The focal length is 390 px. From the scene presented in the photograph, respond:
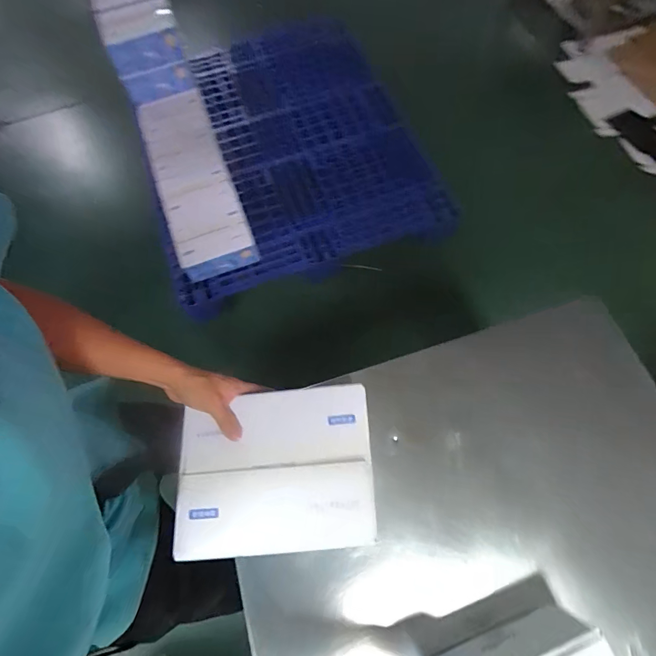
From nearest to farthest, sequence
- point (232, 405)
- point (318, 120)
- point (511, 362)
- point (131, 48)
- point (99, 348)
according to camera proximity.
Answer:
point (99, 348) → point (232, 405) → point (511, 362) → point (131, 48) → point (318, 120)

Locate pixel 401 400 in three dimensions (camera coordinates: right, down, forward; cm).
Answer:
(11.9, 11.7, 62.2)

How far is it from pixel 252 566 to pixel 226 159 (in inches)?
53.78

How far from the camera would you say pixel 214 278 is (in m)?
1.301

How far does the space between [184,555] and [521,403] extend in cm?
50.7

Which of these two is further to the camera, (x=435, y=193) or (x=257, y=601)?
(x=435, y=193)

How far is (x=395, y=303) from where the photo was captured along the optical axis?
5.173ft

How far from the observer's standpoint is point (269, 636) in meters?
0.517

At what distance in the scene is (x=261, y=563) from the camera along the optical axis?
1.808 ft

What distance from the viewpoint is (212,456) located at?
1.642ft

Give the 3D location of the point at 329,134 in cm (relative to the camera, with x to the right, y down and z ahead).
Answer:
(0.5, -76.6, 152.9)

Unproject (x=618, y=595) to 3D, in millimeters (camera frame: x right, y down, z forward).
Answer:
(408, 376, 543)

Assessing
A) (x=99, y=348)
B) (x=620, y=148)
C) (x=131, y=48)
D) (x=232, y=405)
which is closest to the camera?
(x=99, y=348)

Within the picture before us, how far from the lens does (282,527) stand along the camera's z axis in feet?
1.551

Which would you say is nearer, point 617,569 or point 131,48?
point 617,569

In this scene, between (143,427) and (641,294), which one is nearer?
(143,427)

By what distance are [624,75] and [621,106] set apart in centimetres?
31.0

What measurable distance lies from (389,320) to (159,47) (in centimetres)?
126.2

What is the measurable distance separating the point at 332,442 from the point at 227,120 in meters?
1.485

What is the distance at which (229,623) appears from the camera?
3.939 feet

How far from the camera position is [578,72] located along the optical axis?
6.243 feet

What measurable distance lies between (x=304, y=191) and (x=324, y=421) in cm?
114.6

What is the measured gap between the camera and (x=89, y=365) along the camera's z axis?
1.519 feet
